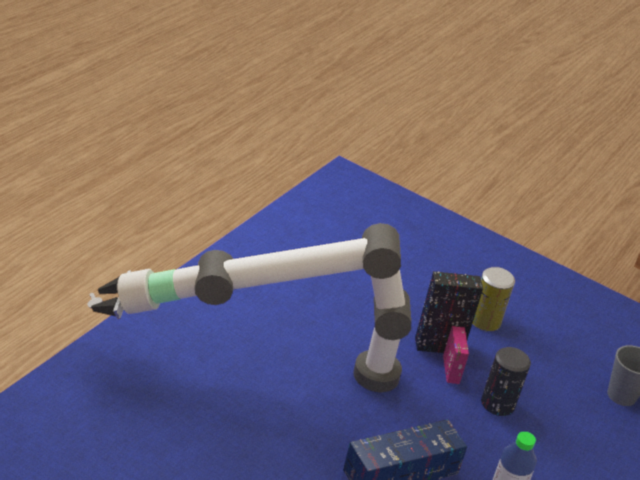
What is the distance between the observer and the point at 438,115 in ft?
16.21

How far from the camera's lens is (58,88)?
4629 millimetres

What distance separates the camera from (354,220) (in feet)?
8.87

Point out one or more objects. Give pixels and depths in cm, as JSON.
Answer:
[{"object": "box", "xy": [455, 355], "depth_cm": 227.5}]

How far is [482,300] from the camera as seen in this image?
242.4cm

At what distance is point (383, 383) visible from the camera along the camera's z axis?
88.42 inches

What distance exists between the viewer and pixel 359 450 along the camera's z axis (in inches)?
80.16

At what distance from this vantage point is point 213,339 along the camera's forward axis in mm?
2308

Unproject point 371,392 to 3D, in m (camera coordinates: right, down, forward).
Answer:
(0.097, 0.286, 2.261)

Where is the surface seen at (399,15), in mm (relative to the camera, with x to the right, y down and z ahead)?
(372, -1052, 5647)

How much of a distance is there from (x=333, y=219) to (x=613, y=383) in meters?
0.72

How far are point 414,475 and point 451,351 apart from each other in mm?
320

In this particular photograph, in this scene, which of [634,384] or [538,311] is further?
[538,311]

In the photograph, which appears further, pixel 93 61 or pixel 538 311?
pixel 93 61

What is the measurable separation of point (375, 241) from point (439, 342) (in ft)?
1.21

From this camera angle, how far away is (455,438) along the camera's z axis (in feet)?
6.88

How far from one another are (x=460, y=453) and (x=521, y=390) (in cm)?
22.3

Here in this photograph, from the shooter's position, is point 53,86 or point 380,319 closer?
point 380,319
